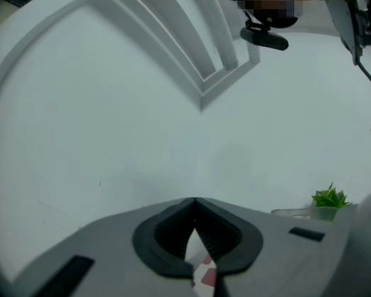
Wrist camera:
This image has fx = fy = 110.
* **the surface at (157,178) depth estimate:** 44.3 cm
* **the surface at (289,117) range from camera:** 44.8 cm
* **distance from camera to the surface at (243,65):** 68.1 cm
* **the surface at (252,188) distance to camera:** 50.3 cm
